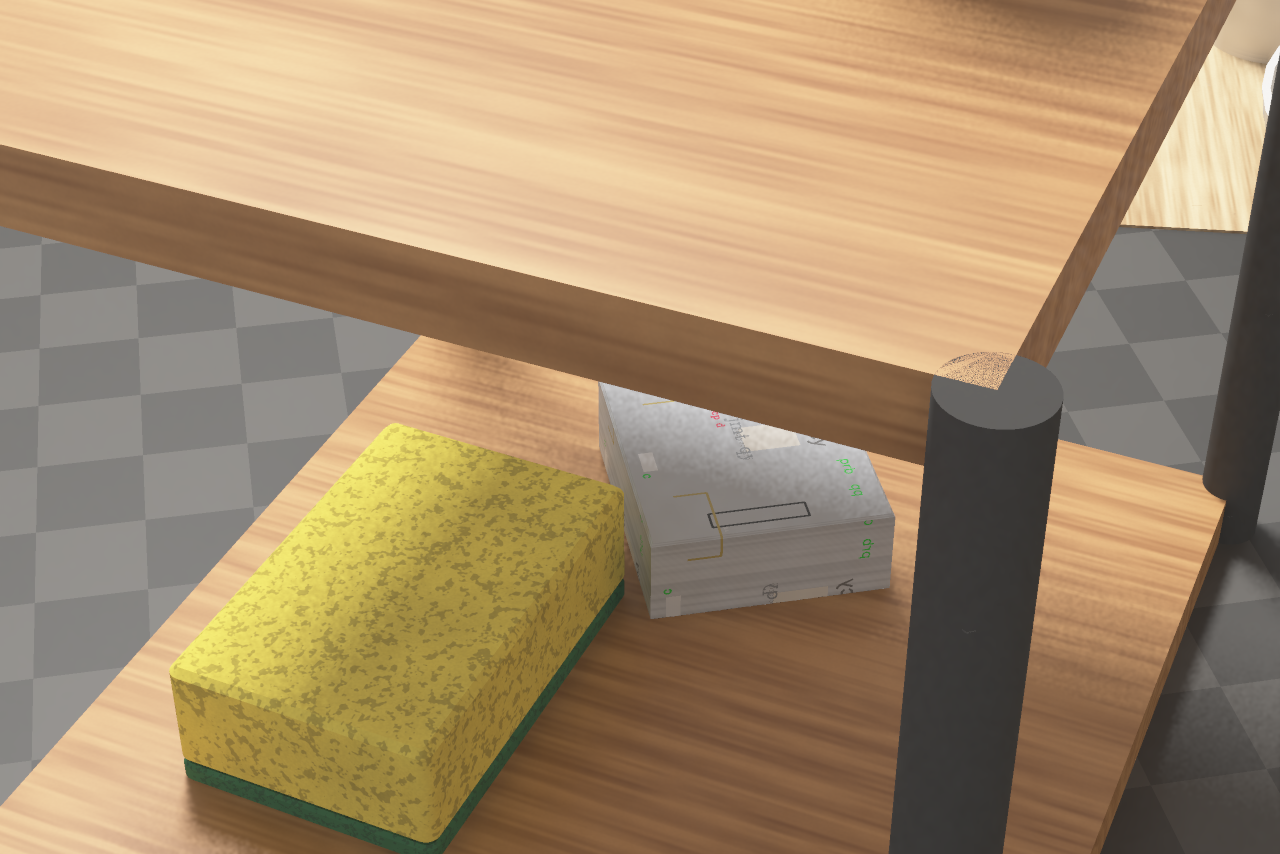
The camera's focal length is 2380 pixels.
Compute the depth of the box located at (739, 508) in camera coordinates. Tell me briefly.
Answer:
The box located at (739, 508) sits about 65.7 cm away.
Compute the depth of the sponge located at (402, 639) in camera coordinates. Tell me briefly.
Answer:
The sponge located at (402, 639) sits about 59.8 cm away.
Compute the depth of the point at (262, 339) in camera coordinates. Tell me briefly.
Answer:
The point at (262, 339) sits about 79.7 cm away.
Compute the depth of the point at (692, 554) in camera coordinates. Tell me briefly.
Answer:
The point at (692, 554) sits about 64.9 cm away.
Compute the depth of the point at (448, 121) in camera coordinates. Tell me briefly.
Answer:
The point at (448, 121) sits about 38.7 cm away.
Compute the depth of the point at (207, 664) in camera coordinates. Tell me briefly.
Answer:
The point at (207, 664) sits about 59.0 cm away.
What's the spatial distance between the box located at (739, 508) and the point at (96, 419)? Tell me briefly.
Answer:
Roughly 22.9 cm in a straight line.
